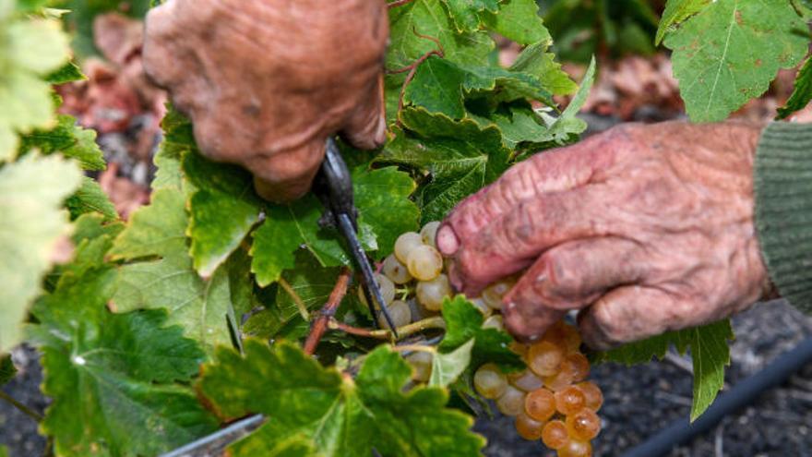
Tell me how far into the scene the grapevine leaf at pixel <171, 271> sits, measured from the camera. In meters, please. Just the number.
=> 0.669
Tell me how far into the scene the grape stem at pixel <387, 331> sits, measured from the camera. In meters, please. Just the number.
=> 0.669
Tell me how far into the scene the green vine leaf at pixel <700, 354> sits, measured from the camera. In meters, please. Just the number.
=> 0.731
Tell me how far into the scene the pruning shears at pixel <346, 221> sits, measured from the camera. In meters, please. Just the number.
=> 0.650
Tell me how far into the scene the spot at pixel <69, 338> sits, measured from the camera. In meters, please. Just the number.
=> 0.618
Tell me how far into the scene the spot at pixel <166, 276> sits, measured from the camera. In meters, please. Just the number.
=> 0.669
